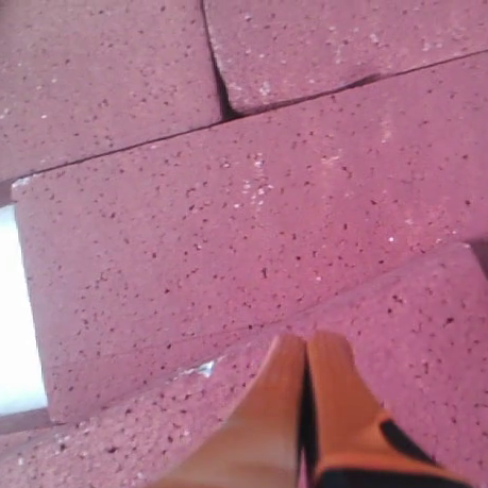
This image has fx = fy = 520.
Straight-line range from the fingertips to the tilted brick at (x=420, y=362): 0.06 meters.
